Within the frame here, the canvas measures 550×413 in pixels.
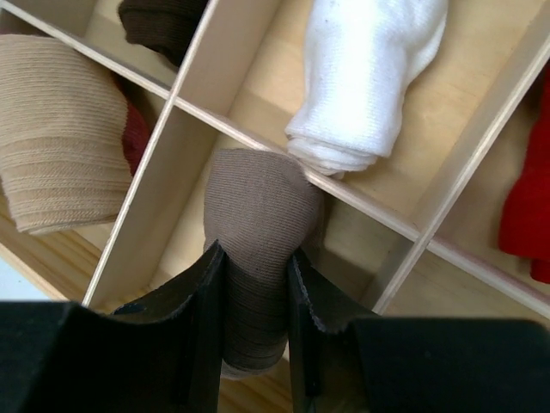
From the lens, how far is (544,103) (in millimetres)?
116

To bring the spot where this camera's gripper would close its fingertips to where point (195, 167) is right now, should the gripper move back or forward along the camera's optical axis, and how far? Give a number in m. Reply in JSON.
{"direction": "forward", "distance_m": 0.028}

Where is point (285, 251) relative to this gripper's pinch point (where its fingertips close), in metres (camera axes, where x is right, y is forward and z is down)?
(0.010, -0.027, -0.002)

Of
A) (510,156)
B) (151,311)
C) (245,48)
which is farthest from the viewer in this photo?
(245,48)

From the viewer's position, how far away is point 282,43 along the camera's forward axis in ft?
0.550

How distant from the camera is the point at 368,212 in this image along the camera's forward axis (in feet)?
0.378

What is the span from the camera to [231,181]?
12.6 cm

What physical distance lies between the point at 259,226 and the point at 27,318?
0.293ft

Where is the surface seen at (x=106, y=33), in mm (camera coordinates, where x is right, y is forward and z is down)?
(-100, 198, -104)

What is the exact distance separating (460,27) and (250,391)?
0.622 ft

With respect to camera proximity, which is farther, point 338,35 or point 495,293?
point 495,293

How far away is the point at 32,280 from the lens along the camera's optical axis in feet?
0.547

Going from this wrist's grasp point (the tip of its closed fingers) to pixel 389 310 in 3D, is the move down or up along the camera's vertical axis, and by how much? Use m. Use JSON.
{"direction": "down", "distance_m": 0.030}

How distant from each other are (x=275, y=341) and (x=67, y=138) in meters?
0.125

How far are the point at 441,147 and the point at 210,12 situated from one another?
11.1 centimetres

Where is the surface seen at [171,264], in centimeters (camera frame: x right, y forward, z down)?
(-6.0, 19.6, 3.3)

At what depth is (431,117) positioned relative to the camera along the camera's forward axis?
147mm

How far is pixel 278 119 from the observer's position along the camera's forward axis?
0.560ft

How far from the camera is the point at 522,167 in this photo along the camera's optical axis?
0.137 metres

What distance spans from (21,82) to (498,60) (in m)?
0.201

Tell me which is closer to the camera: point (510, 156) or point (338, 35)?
point (338, 35)

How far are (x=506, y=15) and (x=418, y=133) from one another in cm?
5.6

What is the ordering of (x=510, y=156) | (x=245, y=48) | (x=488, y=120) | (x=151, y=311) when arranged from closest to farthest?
(x=151, y=311) → (x=488, y=120) → (x=510, y=156) → (x=245, y=48)

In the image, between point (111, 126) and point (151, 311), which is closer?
point (151, 311)

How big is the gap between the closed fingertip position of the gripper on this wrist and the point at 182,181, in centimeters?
5.7

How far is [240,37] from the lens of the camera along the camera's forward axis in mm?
153

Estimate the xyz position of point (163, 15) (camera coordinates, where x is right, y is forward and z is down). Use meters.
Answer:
(-0.046, 0.140, -0.081)
